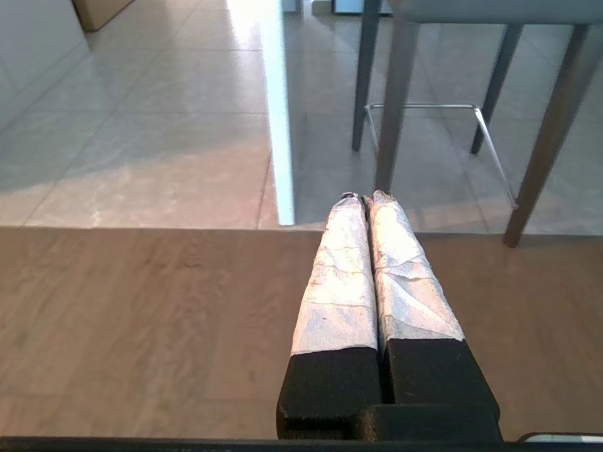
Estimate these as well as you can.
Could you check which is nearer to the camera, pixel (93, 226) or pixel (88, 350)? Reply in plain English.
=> The nearer one is pixel (88, 350).
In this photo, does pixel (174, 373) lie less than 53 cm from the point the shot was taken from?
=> no
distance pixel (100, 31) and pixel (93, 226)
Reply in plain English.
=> approx 154.1 cm
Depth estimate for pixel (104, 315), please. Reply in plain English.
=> I'd say 90.4 cm.
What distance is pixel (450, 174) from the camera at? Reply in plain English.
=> The depth is 123.7 cm.
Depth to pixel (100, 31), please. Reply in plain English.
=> Depth: 216.1 cm.
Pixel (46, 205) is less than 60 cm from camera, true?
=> no
